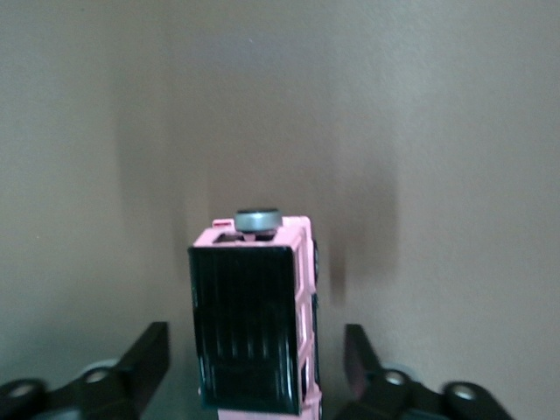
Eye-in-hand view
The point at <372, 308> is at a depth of 174 mm.
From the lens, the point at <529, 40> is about 151 mm away.
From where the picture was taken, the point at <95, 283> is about 200 mm away.
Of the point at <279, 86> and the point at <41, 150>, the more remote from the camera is the point at <41, 150>.
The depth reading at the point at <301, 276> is 129 mm.
